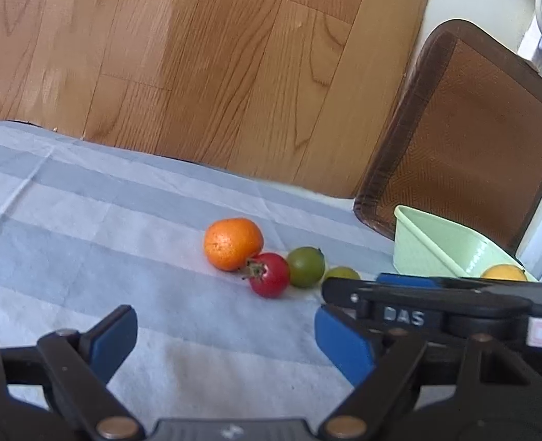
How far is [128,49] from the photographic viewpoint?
1.263 feet

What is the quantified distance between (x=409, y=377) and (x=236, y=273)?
19.0 cm

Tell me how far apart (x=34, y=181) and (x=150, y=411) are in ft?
0.703

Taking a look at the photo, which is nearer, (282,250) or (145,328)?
(145,328)

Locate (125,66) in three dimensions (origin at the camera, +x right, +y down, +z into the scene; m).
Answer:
(-0.162, -0.176, 0.392)

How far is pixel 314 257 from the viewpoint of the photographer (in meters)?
0.272

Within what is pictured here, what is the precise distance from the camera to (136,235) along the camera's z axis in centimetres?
25.3

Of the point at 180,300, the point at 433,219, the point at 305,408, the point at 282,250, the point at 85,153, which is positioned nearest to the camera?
the point at 305,408

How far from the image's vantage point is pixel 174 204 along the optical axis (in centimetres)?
32.4

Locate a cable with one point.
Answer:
(539, 8)

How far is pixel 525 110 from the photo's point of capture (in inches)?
19.24

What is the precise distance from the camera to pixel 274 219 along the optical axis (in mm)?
379

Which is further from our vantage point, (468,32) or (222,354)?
(468,32)

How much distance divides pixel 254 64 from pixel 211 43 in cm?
5.6

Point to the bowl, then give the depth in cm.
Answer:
(429, 244), 31.2 cm

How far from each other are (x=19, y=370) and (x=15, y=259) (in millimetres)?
135

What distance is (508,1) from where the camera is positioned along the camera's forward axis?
42.6 centimetres

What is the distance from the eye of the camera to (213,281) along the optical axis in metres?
0.242

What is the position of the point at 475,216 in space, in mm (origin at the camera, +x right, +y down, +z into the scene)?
(337, -7, 572)
